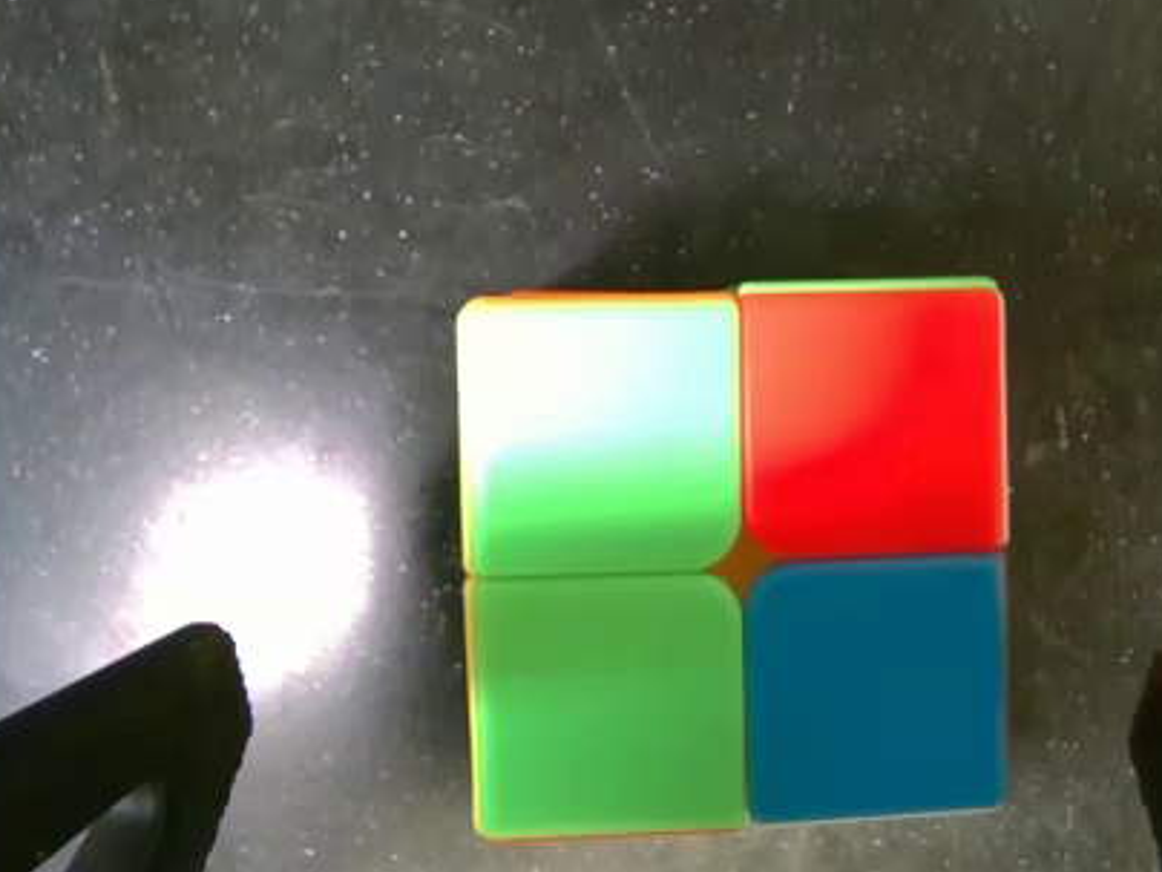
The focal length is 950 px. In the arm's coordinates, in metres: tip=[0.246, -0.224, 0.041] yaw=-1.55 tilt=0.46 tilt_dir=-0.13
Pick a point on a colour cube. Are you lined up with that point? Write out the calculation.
Colour cube: pixel (734, 559)
Where the gripper would land: (694, 655)
Error right in the picture ≈ 0.003 m
Error up in the picture ≈ 0.014 m
Picture right, in the arm's axes = (cos(yaw), sin(yaw)) = (cos(-1.55), sin(-1.55)) = (0.021, -1.000)
Picture up, in the arm's axes = (-sin(yaw), cos(yaw)) = (1.000, 0.021)
Move = error right × picture right + error up × picture up = 0.003 × (0.021, -1.000) + 0.014 × (1.000, 0.021) = (0.014, -0.003) m
Target = tip + move = (0.246, -0.224) + (0.014, -0.003) = (0.260, -0.227) m
Length of the move = √(0.014² + (-0.003)²) = 0.014 m
Lined up (within 0.02 m)? 0.014 < 0.02, so yes
